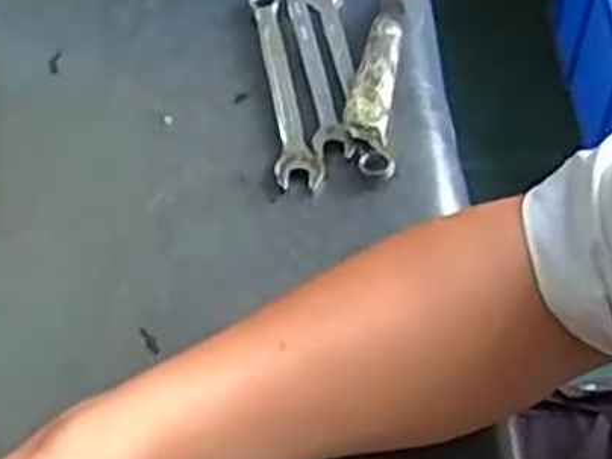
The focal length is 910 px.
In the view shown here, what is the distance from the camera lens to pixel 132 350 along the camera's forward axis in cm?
46.9

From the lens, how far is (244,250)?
1.634 feet

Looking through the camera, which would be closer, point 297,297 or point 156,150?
point 297,297

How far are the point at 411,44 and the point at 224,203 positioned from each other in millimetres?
161

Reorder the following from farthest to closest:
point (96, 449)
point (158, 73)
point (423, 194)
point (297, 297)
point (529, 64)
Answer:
point (529, 64) → point (158, 73) → point (423, 194) → point (297, 297) → point (96, 449)

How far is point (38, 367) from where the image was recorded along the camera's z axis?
46.4 centimetres

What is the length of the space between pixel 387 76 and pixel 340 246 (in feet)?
0.358

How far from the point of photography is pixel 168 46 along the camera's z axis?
578mm

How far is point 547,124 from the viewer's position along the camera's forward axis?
1677mm

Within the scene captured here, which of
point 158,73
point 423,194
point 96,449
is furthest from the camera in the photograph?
point 158,73

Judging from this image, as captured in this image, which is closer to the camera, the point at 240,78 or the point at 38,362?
the point at 38,362

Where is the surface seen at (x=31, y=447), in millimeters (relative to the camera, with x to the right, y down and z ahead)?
(-96, 76, 318)

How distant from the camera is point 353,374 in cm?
37.0

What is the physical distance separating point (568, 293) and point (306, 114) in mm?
204

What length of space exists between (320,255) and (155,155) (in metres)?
0.121

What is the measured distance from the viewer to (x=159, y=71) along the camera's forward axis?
569 millimetres

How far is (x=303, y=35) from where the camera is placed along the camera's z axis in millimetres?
569

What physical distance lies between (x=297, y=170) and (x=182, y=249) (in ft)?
0.258

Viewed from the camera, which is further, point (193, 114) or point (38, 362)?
point (193, 114)

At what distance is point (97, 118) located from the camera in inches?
21.67

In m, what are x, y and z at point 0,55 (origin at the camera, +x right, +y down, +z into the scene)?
(-0.199, -0.113, 0.575)

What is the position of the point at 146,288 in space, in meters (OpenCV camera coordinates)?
(-0.086, 0.032, 0.488)

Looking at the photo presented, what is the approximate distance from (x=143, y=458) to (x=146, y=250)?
0.627ft
